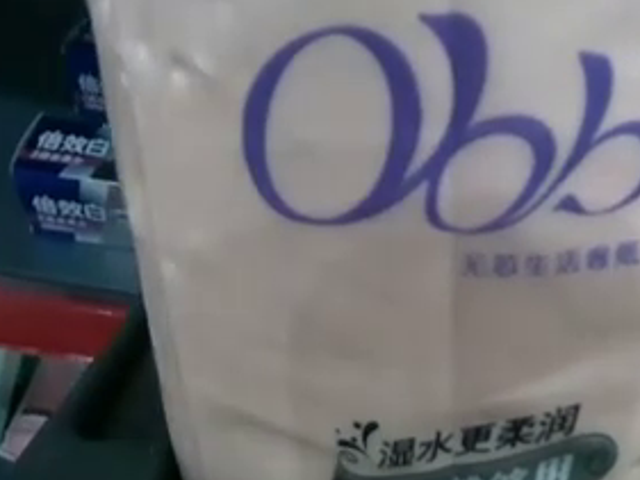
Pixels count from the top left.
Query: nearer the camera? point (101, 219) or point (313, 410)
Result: Point (313, 410)
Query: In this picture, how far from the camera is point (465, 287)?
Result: Approximately 63mm
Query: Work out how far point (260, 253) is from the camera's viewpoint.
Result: Approximately 66mm
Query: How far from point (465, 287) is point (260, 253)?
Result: Approximately 18mm
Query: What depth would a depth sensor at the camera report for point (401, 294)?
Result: Approximately 64mm
